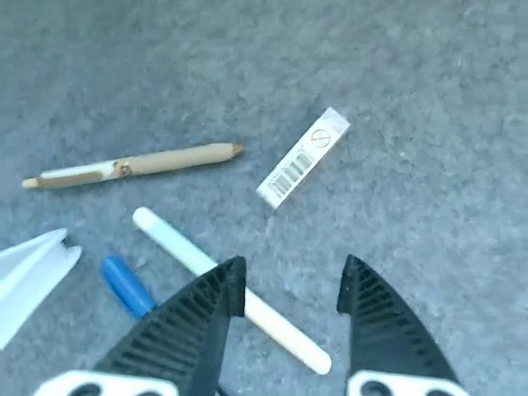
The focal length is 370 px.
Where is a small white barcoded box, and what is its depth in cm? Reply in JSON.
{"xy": [331, 125], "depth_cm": 19.8}
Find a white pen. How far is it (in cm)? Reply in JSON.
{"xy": [162, 233], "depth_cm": 21.7}
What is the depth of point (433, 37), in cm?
20.5
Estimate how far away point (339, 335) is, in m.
0.21
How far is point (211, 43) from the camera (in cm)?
22.8
